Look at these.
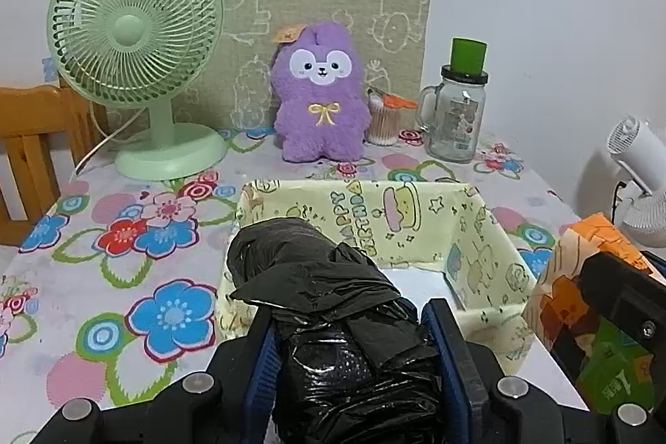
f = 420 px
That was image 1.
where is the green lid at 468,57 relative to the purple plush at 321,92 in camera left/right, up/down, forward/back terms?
21.1 centimeters to the right, 5.5 centimeters up, 1.0 centimeters back

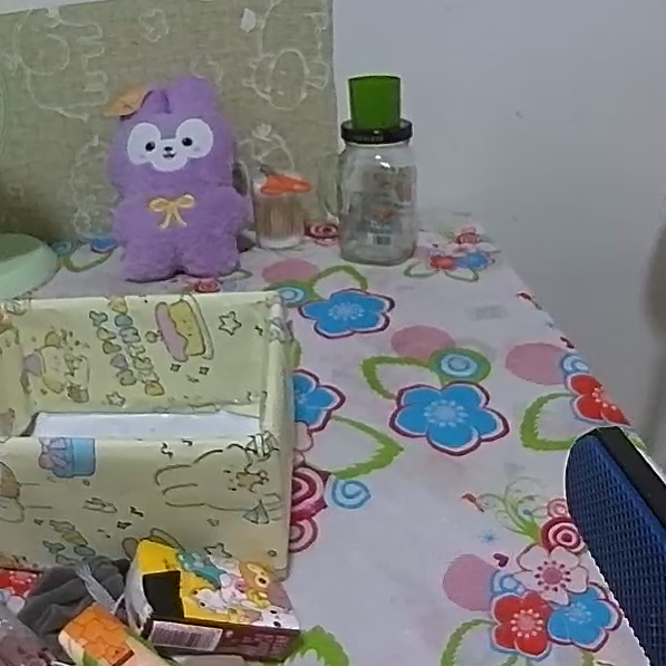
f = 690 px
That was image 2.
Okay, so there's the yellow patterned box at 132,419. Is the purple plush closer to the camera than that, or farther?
Farther

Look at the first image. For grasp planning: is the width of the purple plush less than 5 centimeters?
No

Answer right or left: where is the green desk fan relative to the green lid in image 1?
Left

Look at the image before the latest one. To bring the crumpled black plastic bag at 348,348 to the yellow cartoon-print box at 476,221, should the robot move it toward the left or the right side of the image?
Right

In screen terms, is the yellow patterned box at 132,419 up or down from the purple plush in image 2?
Down

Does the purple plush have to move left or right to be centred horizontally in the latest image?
Right

